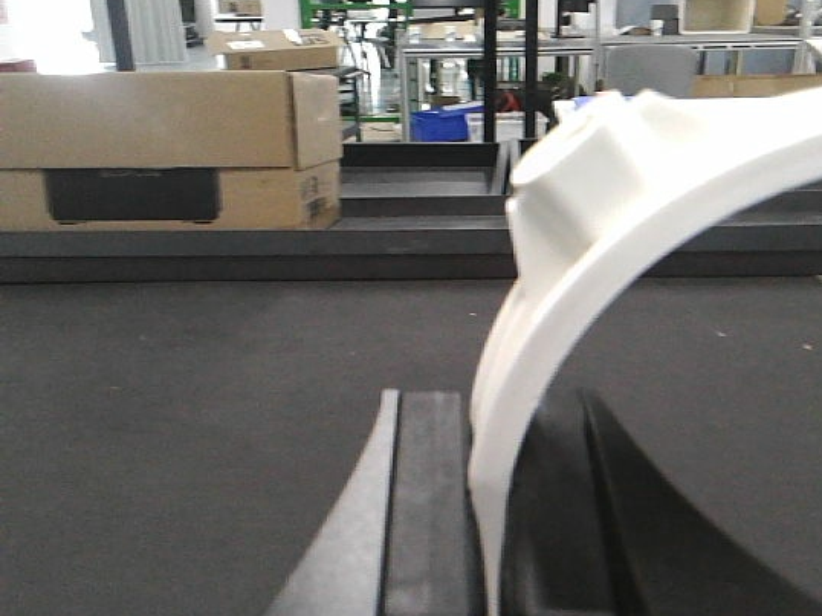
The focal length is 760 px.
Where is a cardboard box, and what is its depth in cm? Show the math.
Position in the image: (181, 118)
Opposite edges: (171, 72), (171, 167)
Size in pixels = 167 - 72 = 95 px
Actual size: about 12.7 cm
Distance from the camera = focal length * actual size / size in pixels = 760 * 12.7 / 95 = 101.6 cm
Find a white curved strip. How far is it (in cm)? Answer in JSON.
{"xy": [639, 173], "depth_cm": 8.2}
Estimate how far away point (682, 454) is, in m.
0.687
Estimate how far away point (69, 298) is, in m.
1.030
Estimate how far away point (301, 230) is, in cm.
103.7
